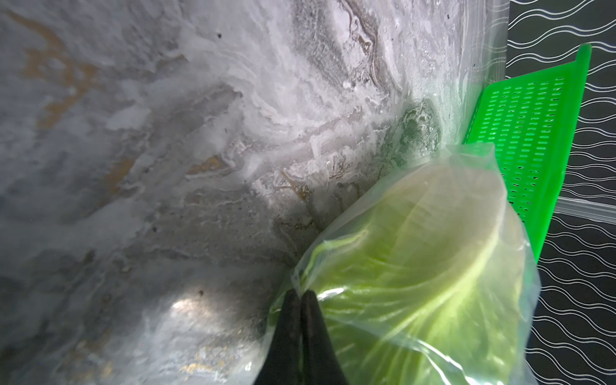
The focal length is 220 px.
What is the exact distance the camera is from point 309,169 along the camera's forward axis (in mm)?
123

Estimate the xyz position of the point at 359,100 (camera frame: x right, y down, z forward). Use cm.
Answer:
(3.7, -5.0, 14.1)

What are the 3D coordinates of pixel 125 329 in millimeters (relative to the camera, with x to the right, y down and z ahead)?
(-64, 49, 77)

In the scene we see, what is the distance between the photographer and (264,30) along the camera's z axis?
91mm

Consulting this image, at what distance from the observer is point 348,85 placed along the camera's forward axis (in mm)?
132

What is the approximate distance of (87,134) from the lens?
0.062m

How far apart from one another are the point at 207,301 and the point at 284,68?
10.5 cm

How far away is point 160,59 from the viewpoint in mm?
70

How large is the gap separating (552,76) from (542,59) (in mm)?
231

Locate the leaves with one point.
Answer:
(416, 266)

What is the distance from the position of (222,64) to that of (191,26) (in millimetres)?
14

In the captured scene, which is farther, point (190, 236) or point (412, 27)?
point (412, 27)

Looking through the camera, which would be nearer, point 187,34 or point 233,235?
point 187,34

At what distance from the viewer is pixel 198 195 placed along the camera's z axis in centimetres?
8.5

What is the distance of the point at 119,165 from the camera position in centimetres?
6.8

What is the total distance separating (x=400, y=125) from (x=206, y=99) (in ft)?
0.527

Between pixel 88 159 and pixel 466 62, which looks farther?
pixel 466 62

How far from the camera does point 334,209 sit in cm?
14.5
